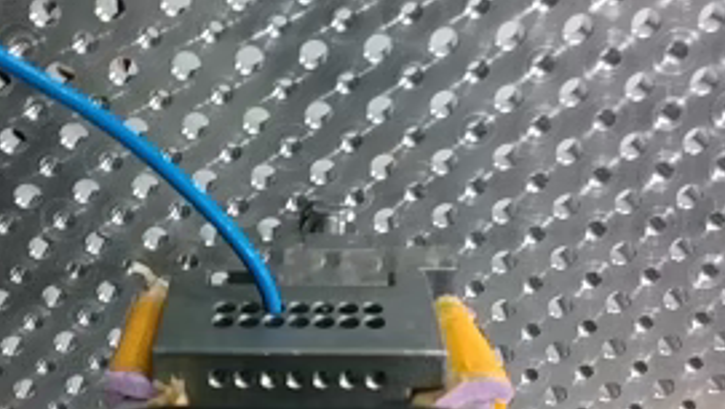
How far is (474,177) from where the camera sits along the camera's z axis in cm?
27.3

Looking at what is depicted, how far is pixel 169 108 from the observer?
0.254 metres

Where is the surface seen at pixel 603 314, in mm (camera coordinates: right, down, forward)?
(86, 39, 300)

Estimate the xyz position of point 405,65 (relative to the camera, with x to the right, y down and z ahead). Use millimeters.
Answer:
(13, -43, 254)

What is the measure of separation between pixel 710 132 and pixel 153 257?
0.619ft

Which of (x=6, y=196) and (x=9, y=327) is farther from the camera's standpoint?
(x=9, y=327)

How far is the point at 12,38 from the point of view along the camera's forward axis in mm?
241

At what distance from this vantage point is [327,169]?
10.55 inches

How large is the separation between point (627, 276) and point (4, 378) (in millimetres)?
232

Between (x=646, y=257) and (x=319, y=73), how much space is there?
13.2 centimetres

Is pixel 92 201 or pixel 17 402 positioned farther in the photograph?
pixel 17 402

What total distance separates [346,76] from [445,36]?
0.033 m

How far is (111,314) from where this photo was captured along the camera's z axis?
28.7cm

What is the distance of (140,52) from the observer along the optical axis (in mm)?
246

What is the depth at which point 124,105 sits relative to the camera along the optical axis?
253 millimetres

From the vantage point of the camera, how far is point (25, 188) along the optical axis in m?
0.264

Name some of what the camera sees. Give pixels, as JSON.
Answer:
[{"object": "connector", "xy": [300, 346]}]

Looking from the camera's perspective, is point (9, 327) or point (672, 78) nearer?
point (672, 78)
